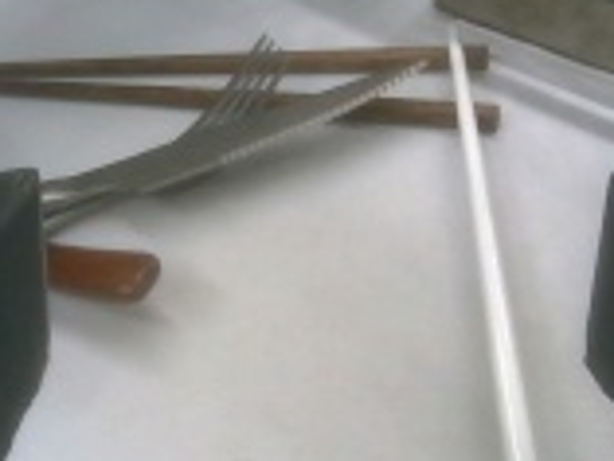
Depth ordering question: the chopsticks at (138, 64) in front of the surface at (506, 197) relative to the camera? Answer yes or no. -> no
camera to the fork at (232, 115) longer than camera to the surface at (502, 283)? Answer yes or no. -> yes
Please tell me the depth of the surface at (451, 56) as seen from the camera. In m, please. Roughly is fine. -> 0.28 m
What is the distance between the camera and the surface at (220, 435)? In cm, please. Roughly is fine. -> 22 cm
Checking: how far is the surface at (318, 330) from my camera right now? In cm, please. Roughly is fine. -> 23 cm
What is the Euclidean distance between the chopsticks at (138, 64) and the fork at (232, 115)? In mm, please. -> 60 mm
